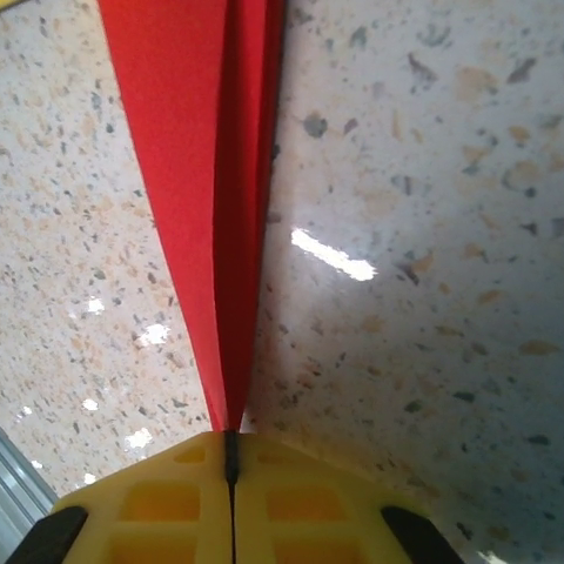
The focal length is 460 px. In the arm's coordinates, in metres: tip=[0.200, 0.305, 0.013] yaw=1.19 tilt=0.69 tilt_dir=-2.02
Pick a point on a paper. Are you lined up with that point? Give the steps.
Paper: pixel (195, 176)
Going straight down, the gripper lands at: (255, 436)
Error right in the image ≈ -0.009 m
Error up in the image ≈ 0.055 m
Image right, in the arm's axes = (cos(yaw), sin(yaw)) = (cos(1.19), sin(1.19)) = (0.372, 0.928)
Image up, in the arm's axes = (-sin(yaw), cos(yaw)) = (-0.928, 0.372)
Move = error right · image right + error up · image up = -0.009 · (0.372, 0.928) + 0.055 · (-0.928, 0.372) = (-0.054, 0.012) m
New position = tip + move = (0.200, 0.305) + (-0.054, 0.012) = (0.146, 0.317) m
Length of the move = √((-0.054)² + 0.012²) = 0.055 m
Lined up (within 0.02 m)? 0.055 ≥ 0.02, so no
